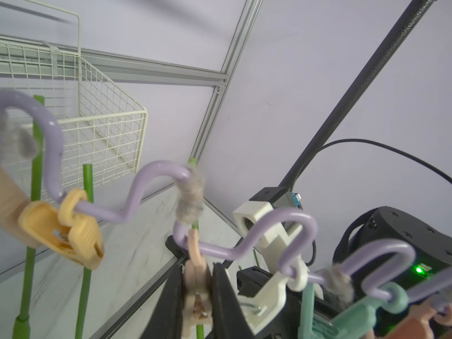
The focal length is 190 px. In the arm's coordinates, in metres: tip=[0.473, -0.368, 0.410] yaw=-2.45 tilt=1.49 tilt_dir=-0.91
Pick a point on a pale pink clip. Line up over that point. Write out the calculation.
Pale pink clip: pixel (195, 305)
Where the gripper would land: (199, 274)
Gap right in the picture ≈ -0.002 m
Gap up in the picture ≈ -0.013 m
Picture right, in the arm's axes = (cos(yaw), sin(yaw)) = (cos(-2.45), sin(-2.45)) = (-0.770, -0.638)
Picture up, in the arm's axes = (-sin(yaw), cos(yaw)) = (0.638, -0.770)
Move = gap right · picture right + gap up · picture up = -0.002 · (-0.770, -0.638) + (-0.013) · (0.638, -0.770) = (-0.007, 0.011) m
New position = tip + move = (0.473, -0.368) + (-0.007, 0.011) = (0.466, -0.357) m
Distance to move = √((-0.007)² + 0.011²) = 0.013 m
Lined up already (within 0.02 m)? 0.013 < 0.02, so yes
